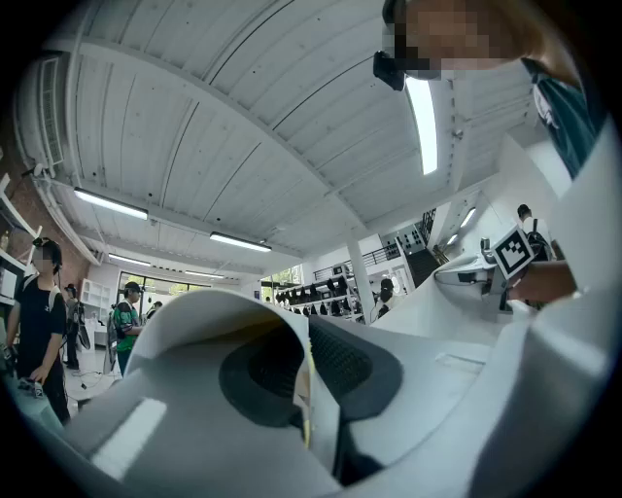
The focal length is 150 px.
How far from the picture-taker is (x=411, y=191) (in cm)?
231.1

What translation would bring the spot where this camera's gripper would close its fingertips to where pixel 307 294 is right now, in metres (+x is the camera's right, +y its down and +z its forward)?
(0.011, 1.004, 3.068)

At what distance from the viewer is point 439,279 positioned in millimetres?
235

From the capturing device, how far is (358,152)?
155.7 centimetres

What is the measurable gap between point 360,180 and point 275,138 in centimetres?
136.4

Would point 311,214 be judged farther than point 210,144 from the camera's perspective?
Yes

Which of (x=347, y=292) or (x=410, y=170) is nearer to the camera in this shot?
(x=410, y=170)

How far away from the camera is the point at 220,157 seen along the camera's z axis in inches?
53.29

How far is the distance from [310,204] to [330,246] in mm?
1556

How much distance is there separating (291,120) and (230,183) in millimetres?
1084

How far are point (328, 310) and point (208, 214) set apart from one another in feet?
9.17

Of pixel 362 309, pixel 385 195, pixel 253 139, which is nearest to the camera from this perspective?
pixel 253 139

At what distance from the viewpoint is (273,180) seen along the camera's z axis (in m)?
1.81

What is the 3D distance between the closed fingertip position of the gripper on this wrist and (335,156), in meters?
1.90

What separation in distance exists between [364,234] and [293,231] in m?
1.60

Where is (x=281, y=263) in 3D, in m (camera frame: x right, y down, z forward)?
(-0.813, 0.521, 4.636)

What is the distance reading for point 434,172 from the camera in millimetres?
1886

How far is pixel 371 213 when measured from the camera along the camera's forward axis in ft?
9.42

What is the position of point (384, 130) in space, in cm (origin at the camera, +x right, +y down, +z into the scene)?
(88.2, -132.0, 129.5)

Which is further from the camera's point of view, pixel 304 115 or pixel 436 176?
pixel 436 176

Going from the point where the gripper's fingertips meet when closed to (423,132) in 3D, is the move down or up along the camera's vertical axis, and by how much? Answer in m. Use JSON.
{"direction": "up", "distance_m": 1.087}

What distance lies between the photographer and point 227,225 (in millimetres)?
2498

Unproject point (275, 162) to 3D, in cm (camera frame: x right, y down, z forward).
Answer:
(-36.9, -99.4, 158.0)

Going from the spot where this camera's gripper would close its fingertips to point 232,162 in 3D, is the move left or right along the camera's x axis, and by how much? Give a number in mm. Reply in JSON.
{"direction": "left", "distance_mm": 864}

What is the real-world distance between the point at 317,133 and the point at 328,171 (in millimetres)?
548

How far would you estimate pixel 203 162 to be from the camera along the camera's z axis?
4.439 ft

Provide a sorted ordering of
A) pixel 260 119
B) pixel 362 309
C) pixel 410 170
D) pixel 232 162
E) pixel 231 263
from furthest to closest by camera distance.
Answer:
1. pixel 231 263
2. pixel 362 309
3. pixel 410 170
4. pixel 232 162
5. pixel 260 119
